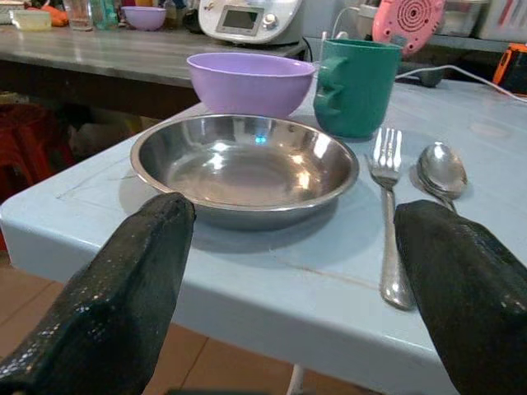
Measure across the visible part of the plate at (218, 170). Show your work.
Actual size ≈ 13.8 cm
Endpoints: (132, 166), (357, 177)
Apparent size = √((357 - 132)² + (177 - 166)²) = 225 px
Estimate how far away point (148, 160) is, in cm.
23.3
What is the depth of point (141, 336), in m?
0.066
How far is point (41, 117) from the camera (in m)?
1.015
